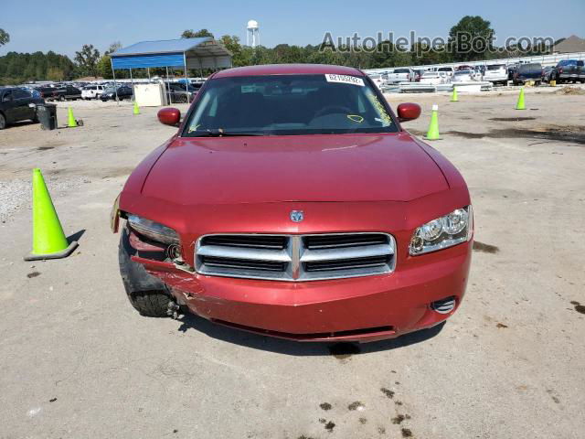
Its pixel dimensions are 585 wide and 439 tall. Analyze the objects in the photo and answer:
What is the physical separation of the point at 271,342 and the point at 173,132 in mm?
12569

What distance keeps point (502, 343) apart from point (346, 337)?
3.82 ft

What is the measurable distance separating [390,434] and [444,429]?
0.26 m

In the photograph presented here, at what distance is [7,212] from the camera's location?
5.90 metres

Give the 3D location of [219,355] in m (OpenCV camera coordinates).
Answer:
(-0.44, 0.82, 2.65)

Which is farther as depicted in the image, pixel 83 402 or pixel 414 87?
pixel 414 87

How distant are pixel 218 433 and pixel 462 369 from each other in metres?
1.38

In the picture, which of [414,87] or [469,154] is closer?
[469,154]

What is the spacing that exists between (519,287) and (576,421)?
145 cm

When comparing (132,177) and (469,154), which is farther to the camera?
(469,154)

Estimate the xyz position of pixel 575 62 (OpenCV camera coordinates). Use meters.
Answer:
(20.90, -11.58, 32.59)

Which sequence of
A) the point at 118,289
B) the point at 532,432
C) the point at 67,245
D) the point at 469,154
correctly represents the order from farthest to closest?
1. the point at 469,154
2. the point at 67,245
3. the point at 118,289
4. the point at 532,432

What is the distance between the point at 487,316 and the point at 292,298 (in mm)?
1665

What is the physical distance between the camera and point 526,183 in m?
6.49

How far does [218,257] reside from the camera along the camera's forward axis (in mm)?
2219

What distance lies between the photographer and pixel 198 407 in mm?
2252

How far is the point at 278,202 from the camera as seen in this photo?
7.17 feet

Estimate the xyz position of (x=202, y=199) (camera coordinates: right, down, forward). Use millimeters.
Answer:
(-466, -102, 2285)

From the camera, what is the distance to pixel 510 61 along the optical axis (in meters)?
52.1

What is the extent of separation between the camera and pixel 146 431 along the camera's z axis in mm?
2111

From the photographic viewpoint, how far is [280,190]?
2.28 metres

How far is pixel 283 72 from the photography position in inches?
154

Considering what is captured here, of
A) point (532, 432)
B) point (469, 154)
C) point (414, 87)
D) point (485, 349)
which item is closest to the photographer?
point (532, 432)
